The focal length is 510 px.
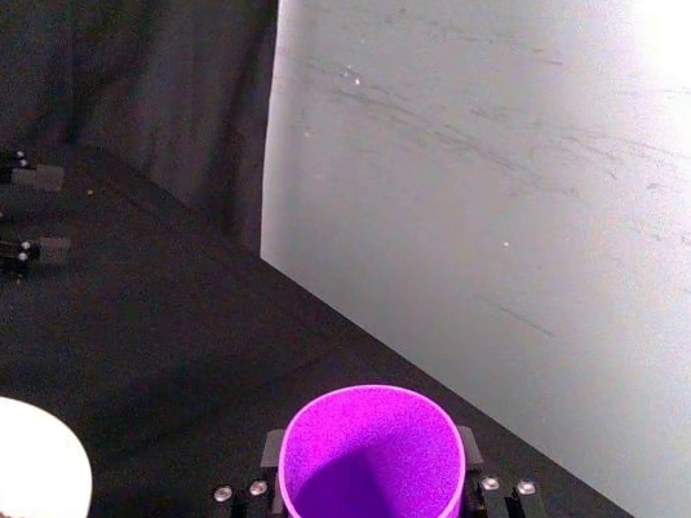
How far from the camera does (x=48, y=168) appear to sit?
37.8 centimetres

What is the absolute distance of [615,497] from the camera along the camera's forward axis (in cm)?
67.2

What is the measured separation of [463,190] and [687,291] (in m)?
0.293

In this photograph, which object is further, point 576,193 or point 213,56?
point 213,56

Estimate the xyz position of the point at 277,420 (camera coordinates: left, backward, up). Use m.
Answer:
(0.051, -0.374, -0.119)

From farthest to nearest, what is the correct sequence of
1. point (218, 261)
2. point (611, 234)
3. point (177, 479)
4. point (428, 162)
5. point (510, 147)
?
point (428, 162)
point (510, 147)
point (611, 234)
point (218, 261)
point (177, 479)

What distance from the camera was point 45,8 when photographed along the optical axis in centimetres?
67.5

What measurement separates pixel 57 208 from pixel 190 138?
0.332 metres

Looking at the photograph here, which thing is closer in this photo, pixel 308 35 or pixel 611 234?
pixel 611 234

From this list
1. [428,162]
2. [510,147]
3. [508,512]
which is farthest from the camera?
[428,162]

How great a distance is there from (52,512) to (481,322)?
2.001 ft

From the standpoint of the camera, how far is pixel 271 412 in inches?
14.94

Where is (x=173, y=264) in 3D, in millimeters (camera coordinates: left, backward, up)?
(181, -532, -5)

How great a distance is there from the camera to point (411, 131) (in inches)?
29.54

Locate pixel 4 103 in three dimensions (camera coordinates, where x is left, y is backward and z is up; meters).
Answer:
(0.480, -0.699, 0.218)

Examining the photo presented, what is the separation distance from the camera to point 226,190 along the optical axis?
2.876 feet

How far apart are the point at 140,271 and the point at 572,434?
59.2 cm

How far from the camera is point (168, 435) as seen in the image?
13.54 inches

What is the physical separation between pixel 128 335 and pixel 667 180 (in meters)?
0.571

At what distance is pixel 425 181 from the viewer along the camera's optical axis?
2.472ft

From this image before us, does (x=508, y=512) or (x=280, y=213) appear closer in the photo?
(x=508, y=512)

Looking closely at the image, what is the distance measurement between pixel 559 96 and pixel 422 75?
0.640 ft

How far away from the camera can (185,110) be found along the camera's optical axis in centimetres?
85.7
